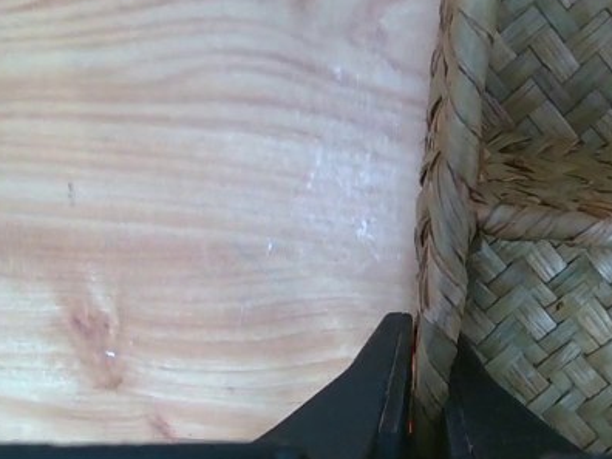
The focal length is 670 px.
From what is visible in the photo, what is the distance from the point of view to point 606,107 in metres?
0.132

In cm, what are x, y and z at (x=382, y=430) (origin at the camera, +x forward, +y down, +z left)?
(8.5, 2.6, -1.0)

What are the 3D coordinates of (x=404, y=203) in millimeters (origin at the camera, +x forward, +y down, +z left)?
(159, -6, -24)

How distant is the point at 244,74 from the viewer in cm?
15.9

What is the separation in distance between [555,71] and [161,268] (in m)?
0.110

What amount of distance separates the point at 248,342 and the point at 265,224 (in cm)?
3.5

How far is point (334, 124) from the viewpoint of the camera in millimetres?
157

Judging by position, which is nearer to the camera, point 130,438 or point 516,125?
point 516,125

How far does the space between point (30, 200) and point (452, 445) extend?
0.140 meters

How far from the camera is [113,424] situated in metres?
0.206

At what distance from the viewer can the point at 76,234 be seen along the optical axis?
186 mm

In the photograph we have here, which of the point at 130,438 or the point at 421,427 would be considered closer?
the point at 421,427

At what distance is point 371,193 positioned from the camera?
0.161 metres

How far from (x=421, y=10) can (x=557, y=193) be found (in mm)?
56

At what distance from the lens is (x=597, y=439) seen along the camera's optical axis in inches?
6.19

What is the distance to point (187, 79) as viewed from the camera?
163 mm

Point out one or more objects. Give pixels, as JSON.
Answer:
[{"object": "woven tray", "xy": [448, 108]}]
